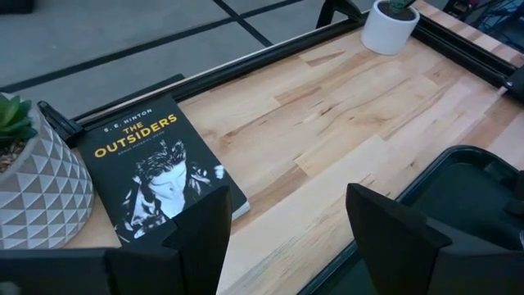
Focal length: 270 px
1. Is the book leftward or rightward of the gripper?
left
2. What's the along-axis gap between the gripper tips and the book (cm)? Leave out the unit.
21.9
